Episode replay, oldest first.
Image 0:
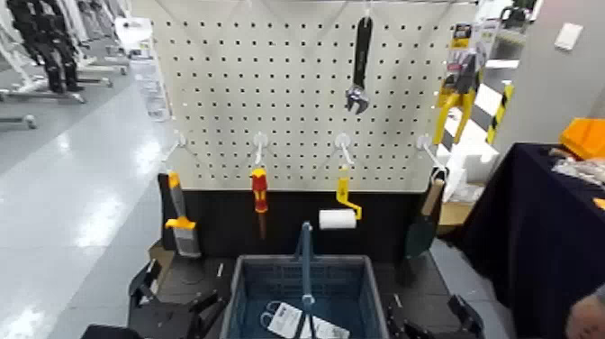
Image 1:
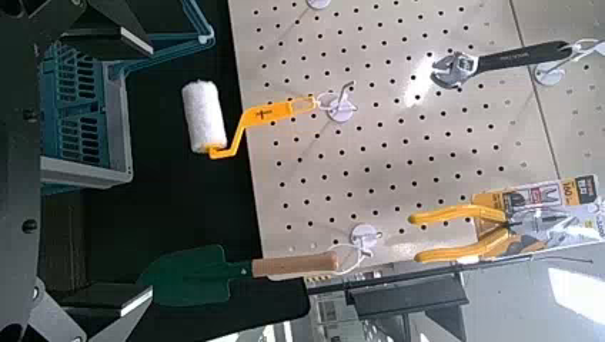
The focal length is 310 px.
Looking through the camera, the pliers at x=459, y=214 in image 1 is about 31.2 cm away.
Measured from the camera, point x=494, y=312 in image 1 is 192.1 cm away.
